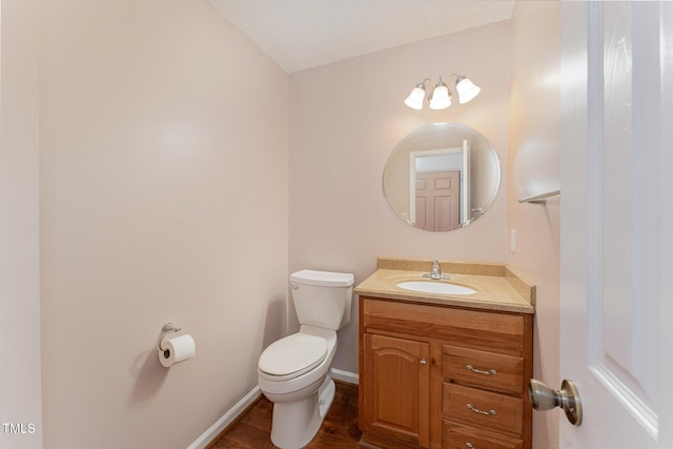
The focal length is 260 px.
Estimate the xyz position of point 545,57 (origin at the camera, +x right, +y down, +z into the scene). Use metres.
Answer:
(0.81, -0.65, 1.01)

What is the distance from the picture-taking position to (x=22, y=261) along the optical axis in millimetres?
777

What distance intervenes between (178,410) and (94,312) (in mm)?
678

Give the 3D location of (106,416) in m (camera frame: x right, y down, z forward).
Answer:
(-0.89, 0.75, 1.01)

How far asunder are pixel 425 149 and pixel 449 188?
319mm

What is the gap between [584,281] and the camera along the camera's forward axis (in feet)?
1.35

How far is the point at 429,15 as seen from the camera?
1571 millimetres

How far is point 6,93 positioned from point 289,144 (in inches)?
61.5

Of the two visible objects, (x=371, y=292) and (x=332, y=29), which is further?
(x=332, y=29)

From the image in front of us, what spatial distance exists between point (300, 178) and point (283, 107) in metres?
0.58

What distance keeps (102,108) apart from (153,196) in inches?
14.6

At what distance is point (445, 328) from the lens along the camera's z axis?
126cm

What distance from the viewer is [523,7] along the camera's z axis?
1296 millimetres

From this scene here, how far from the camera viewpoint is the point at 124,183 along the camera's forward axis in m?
1.07

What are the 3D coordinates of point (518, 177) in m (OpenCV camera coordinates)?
(0.97, -0.25, 1.38)

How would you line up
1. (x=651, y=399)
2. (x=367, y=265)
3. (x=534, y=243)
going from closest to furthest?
(x=651, y=399) < (x=534, y=243) < (x=367, y=265)

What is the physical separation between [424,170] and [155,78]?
1607mm

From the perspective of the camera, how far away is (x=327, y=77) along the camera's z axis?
2.05 meters

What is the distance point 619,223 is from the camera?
0.34m

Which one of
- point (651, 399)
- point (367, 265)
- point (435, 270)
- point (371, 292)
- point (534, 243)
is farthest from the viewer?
point (367, 265)

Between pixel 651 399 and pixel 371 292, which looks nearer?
pixel 651 399

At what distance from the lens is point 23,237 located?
0.78 meters

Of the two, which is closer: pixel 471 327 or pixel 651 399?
pixel 651 399
